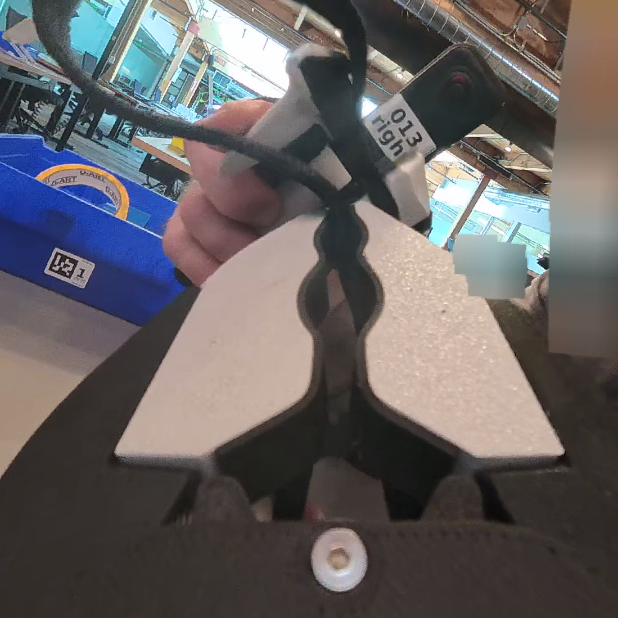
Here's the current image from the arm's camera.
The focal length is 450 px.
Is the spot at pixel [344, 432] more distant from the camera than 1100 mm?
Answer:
nope
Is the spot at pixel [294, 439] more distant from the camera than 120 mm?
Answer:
nope
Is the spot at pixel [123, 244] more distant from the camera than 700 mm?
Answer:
nope
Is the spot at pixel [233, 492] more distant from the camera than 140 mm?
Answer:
nope
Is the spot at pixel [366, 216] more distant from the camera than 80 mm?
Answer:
yep
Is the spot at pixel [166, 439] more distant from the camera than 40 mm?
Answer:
yep
